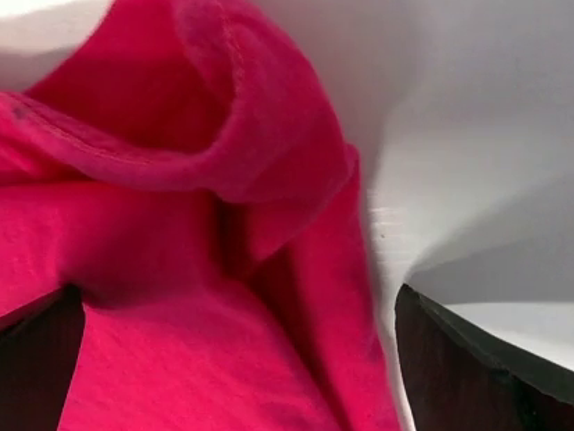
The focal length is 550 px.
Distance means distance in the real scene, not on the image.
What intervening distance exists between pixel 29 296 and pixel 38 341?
0.029 metres

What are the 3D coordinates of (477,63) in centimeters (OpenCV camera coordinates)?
(3.5, -2.8, 10.3)

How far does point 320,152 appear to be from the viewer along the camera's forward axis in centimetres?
10.5

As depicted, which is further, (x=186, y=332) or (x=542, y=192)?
(x=186, y=332)

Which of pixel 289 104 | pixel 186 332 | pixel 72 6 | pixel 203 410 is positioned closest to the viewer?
pixel 289 104

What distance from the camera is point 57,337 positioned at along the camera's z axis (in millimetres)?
129

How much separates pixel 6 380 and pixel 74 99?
0.063m

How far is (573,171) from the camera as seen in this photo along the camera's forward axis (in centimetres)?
11.2

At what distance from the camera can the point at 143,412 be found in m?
0.176

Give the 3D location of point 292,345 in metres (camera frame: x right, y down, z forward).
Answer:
(0.001, 0.036, 0.149)

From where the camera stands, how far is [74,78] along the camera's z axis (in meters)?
0.122

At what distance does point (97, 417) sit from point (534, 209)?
153mm

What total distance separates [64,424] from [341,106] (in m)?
0.153

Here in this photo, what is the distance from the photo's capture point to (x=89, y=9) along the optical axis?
4.58 inches

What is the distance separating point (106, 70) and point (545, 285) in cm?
11.3

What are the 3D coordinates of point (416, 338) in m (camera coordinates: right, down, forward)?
(0.031, 0.030, 0.132)

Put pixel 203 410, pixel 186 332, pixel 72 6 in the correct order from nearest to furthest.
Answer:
pixel 72 6, pixel 186 332, pixel 203 410

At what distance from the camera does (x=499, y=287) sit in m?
0.136

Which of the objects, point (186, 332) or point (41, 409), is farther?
point (186, 332)

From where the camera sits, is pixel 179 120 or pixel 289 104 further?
pixel 179 120

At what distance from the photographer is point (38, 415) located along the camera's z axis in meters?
0.116

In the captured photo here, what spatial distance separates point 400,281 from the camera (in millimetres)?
144

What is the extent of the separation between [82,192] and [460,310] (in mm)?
101
